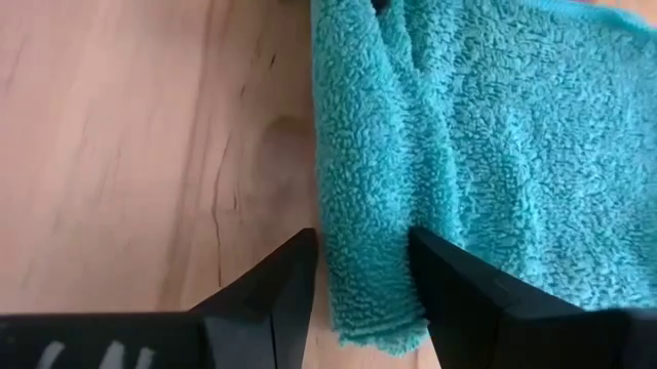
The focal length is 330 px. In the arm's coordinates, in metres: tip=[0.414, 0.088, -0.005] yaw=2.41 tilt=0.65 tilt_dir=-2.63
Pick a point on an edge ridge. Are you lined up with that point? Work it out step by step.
Edge ridge: at (364, 246)
Going straight down, the gripper lands at: (362, 242)
Error right in the image ~ -0.002 m
Error up in the image ~ -0.002 m
Image right, in the arm's axes = (cos(yaw), sin(yaw)) = (cos(2.41), sin(2.41)) = (-0.744, 0.668)
Image up, in the arm's axes = (-sin(yaw), cos(yaw)) = (-0.668, -0.744)
Move = error right * image right + error up * image up = -0.002 * (-0.744, 0.668) + (-0.002) * (-0.668, -0.744) = (0.003, 0.000) m
New position = tip + move = (0.414, 0.088) + (0.003, 0.000) = (0.417, 0.088) m
Distance to move = sqrt(0.003**2 + 0.000**2) = 0.003 m
Lined up (within 0.02 m)? 0.003 < 0.02, so yes
